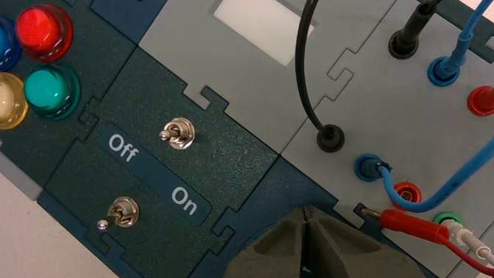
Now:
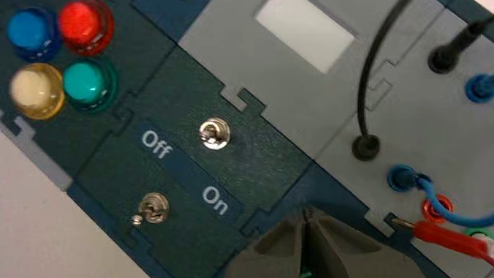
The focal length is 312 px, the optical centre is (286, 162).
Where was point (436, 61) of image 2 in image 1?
[396, 47]
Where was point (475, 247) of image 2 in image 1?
[437, 233]
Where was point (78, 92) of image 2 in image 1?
[41, 99]
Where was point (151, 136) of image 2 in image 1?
[117, 140]
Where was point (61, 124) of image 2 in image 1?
[27, 133]
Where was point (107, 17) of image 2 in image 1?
[65, 23]
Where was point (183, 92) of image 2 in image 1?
[146, 94]
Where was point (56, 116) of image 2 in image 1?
[21, 125]
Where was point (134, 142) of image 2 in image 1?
[100, 147]
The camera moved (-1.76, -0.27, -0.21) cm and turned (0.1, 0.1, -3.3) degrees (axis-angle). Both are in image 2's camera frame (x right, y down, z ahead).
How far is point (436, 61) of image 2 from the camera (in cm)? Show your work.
Same point in image 1: (396, 47)
Lens distortion: small
Without the rotation = (396, 47) rotated by (-0.1, -0.1, 3.3) degrees = (402, 54)
Shift in x = 402 - 436 = -34 px
Pixels from centre = 402 - 286 = 116 px
Depth = (focal length * move right - pixels from centre * move ahead) / shift = (312 * (-1.76) - 116 * (-0.21)) / (-34) = (-549.12 - (-24.36)) / (-34) = -524.76 / (-34) = 15.4 cm
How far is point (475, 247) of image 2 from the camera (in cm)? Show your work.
Same point in image 1: (437, 233)
Lens distortion: small
Without the rotation = (437, 233) rotated by (-0.1, -0.1, 3.3) degrees = (432, 242)
Shift in x = 432 - 475 = -43 px
Pixels from centre = 432 - 286 = 146 px
Depth = (focal length * move right - pixels from centre * move ahead) / shift = (312 * (-1.76) - 146 * (-0.21)) / (-43) = (-549.12 - (-30.66)) / (-43) = -518.46 / (-43) = 12.1 cm
